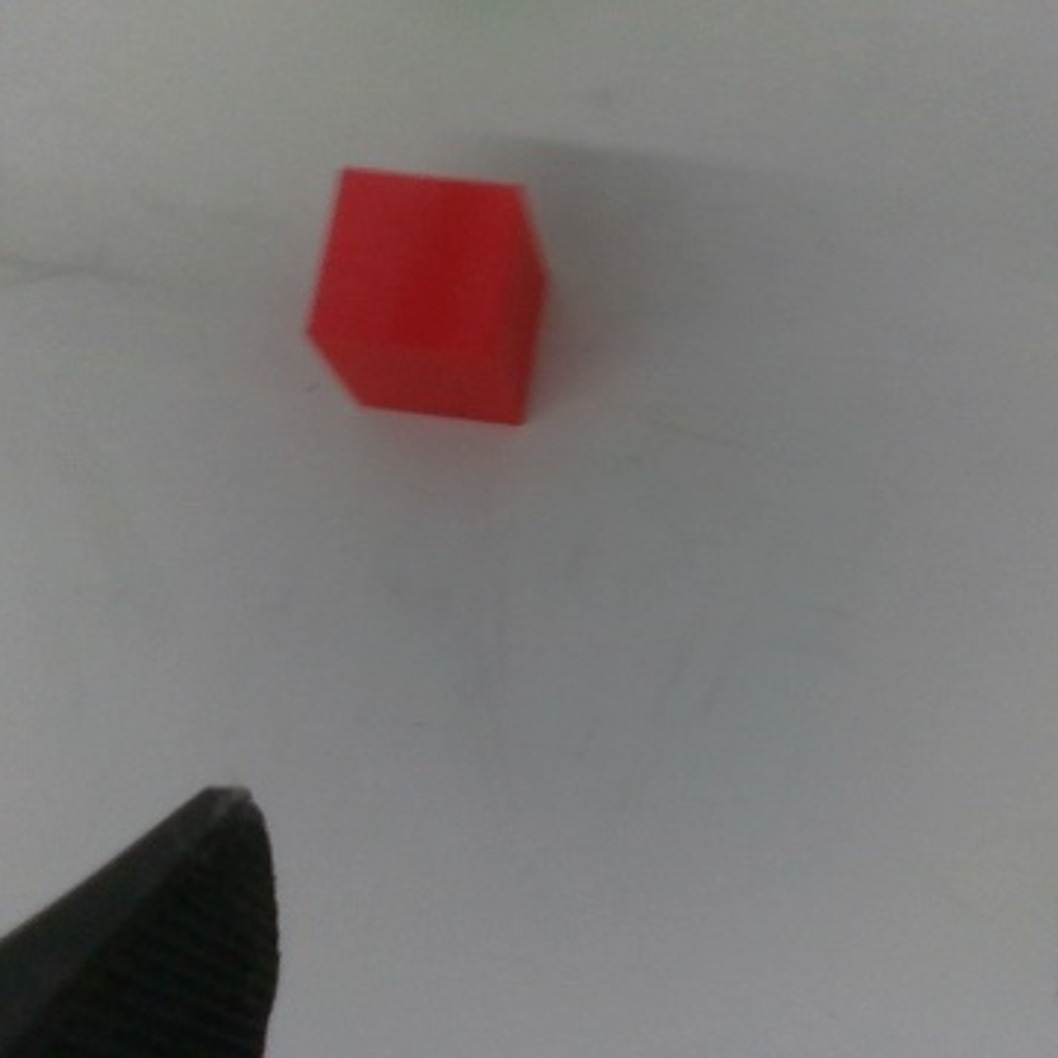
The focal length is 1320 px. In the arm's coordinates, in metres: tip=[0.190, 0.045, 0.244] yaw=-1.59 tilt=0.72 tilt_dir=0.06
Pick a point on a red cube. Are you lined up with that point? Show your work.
Red cube: pixel (430, 295)
Spot straight below the gripper: (694, 995)
Offset right in the picture: about -0.062 m
Offset up in the picture: about 0.168 m
Picture right, in the arm's axes = (cos(yaw), sin(yaw)) = (cos(-1.59), sin(-1.59)) = (-0.019, -1.000)
Picture up, in the arm's axes = (-sin(yaw), cos(yaw)) = (1.000, -0.019)
Move = offset right * picture right + offset up * picture up = -0.062 * (-0.019, -1.000) + 0.168 * (1.000, -0.019) = (0.169, 0.059) m
New position = tip + move = (0.190, 0.045) + (0.169, 0.059) = (0.359, 0.104) m
Distance to move = sqrt(0.169^2 + 0.059^2) = 0.179 m
Lined up (within 0.02 m)? 0.179 >= 0.02, so no
